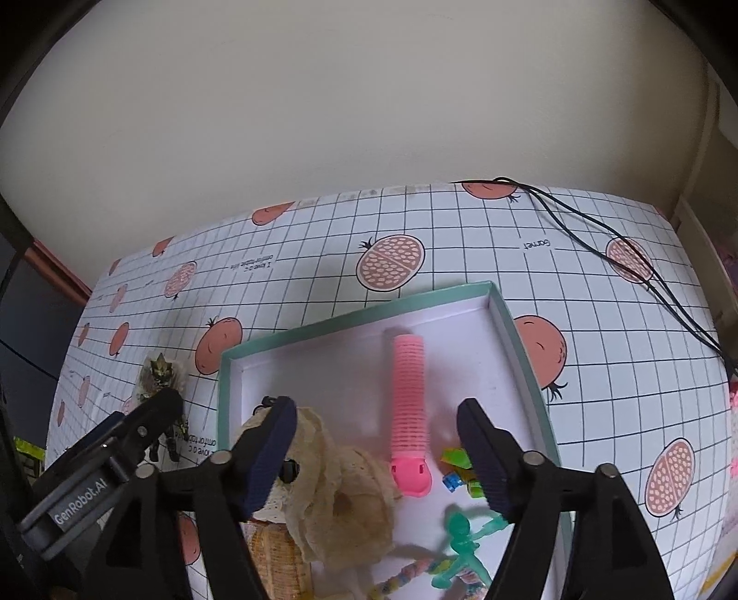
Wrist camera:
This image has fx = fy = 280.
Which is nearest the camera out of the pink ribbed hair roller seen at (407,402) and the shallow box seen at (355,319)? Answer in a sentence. The pink ribbed hair roller is nearer the lens.
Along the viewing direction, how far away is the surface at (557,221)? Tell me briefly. About 9.0 in from the camera.
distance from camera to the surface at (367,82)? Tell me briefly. About 9.5 in from the camera.
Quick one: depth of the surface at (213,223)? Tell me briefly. Roughly 15.6 in.
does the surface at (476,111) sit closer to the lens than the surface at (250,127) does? Yes.
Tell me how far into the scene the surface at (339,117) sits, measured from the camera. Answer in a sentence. I'd say 11.3 in.
